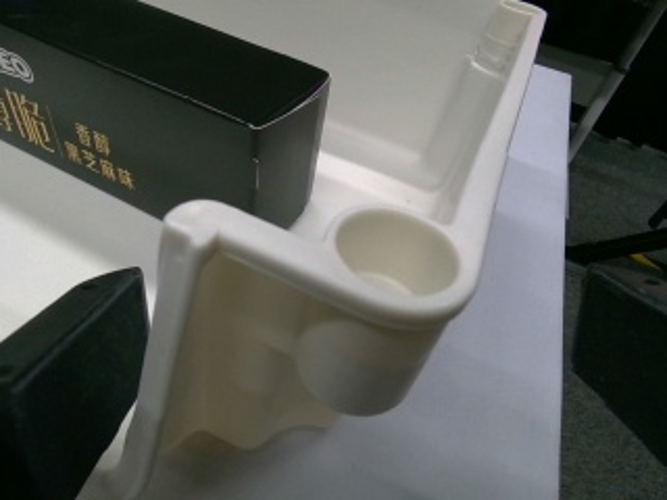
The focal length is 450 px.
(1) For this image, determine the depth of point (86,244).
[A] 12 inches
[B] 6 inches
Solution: B
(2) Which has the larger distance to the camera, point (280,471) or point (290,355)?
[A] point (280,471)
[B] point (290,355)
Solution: A
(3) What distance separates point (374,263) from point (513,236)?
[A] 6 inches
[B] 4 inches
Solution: A
